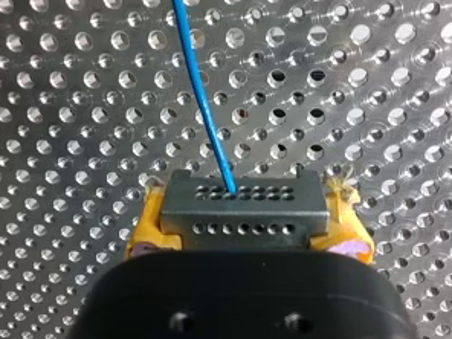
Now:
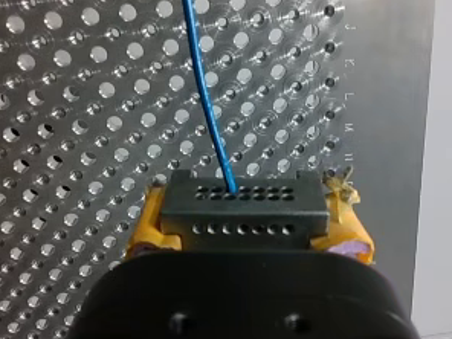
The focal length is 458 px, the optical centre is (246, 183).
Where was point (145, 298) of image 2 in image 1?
on the gripper
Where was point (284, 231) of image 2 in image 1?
moved
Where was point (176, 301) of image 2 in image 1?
on the gripper
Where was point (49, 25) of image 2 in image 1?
out of view
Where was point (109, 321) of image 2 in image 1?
on the gripper
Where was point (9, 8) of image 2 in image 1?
out of view
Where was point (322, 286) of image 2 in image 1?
on the gripper
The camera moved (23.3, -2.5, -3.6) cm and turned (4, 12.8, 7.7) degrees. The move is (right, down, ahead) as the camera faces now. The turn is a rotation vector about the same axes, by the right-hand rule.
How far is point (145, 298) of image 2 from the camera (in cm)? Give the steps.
Match in image 1: it moves with the camera, so can't triangulate
Depth ≈ 8.1 cm
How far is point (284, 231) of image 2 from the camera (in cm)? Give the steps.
Match in image 1: it moved, so can't triangulate
Depth ≈ 12.4 cm
